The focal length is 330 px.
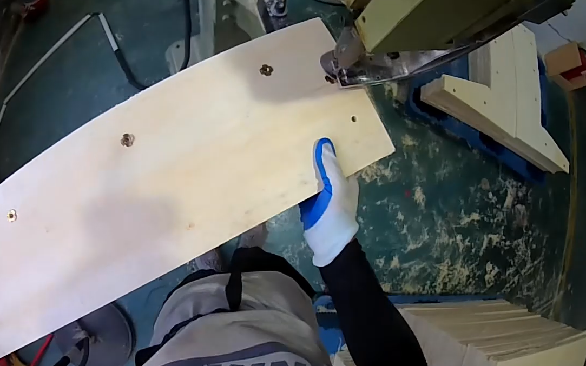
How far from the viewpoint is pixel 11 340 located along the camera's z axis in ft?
0.986

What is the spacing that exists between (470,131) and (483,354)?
119.0 cm

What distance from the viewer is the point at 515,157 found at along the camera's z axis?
166.2cm

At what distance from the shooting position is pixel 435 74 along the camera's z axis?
4.861 feet

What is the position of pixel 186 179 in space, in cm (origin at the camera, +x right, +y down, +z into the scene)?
(-12.6, -0.5, 38.3)

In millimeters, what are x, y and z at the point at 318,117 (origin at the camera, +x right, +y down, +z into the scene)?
(34, -85, 427)

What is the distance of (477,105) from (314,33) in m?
1.255

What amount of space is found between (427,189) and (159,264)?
1.507m

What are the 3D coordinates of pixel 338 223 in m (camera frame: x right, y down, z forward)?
(0.056, 0.049, 0.398)

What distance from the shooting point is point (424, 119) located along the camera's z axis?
1.595m

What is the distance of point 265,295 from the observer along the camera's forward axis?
0.563m

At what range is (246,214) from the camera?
39.8 cm

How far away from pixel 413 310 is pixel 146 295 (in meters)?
1.134

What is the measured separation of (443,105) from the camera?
4.776 feet

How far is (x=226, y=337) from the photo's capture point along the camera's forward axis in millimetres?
357

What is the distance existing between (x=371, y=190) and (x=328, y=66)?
117.9cm

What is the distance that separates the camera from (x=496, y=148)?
165.0 centimetres

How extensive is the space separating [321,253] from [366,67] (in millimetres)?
254
